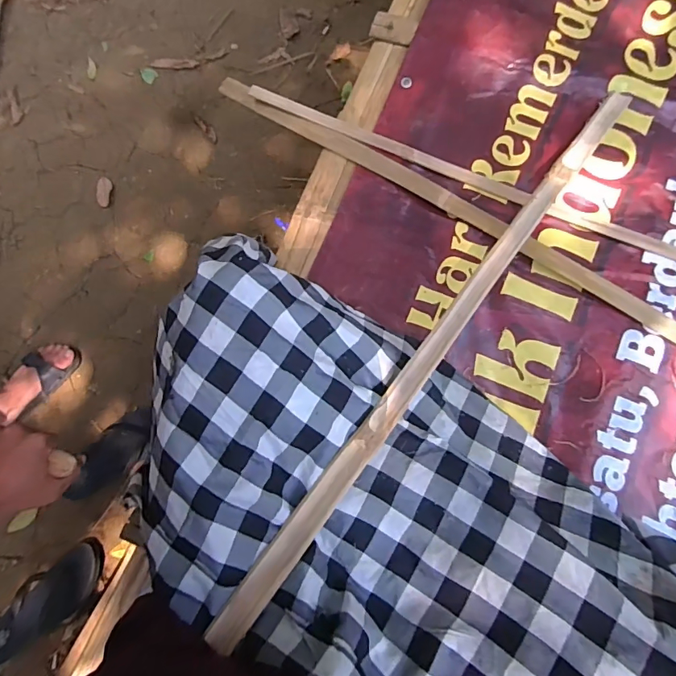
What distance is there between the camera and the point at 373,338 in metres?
0.572

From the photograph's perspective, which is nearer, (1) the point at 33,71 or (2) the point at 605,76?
(2) the point at 605,76

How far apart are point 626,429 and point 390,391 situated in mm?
330

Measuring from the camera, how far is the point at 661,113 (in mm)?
688

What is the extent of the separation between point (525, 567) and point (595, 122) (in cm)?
61.6

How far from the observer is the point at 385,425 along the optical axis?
53.6 centimetres

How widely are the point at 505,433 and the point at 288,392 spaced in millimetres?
302

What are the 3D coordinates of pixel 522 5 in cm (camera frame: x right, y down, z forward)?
(30.4, -54.9, 71.7)

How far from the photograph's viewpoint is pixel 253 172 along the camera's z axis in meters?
1.185

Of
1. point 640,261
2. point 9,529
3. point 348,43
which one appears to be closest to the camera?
point 640,261

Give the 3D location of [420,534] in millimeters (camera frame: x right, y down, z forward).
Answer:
(93, 218, 531)

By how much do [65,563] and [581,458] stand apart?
42.70 inches

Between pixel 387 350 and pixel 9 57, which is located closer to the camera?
pixel 387 350

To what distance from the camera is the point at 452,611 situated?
0.499 m

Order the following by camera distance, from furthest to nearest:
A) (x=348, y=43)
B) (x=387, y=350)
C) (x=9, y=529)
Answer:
(x=348, y=43)
(x=9, y=529)
(x=387, y=350)

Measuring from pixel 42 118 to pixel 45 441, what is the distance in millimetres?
1143

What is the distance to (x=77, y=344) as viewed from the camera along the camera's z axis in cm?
114.8

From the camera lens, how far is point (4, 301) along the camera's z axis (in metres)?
1.174

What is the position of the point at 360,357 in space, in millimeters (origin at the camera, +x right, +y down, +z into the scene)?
(27, 22, 556)

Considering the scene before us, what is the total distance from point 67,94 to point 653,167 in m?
1.419

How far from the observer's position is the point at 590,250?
67.1cm

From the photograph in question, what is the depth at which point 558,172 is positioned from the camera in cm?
63.1
